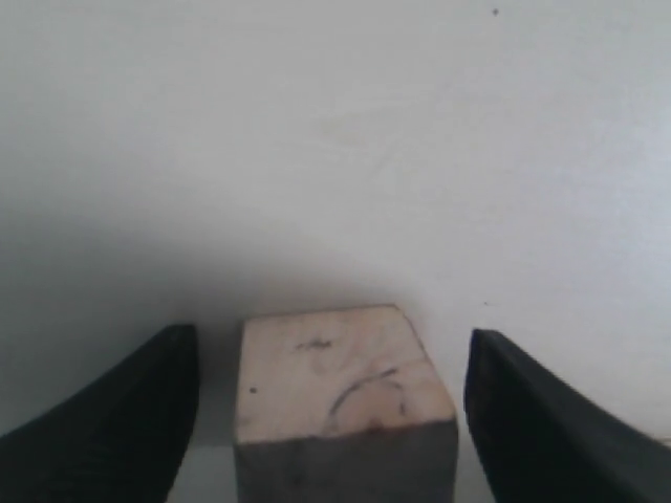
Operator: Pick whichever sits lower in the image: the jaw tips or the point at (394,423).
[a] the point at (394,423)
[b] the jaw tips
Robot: [a] the point at (394,423)
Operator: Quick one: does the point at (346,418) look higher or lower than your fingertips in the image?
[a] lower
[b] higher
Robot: [a] lower
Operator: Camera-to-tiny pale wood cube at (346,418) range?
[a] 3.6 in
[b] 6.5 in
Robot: [a] 3.6 in
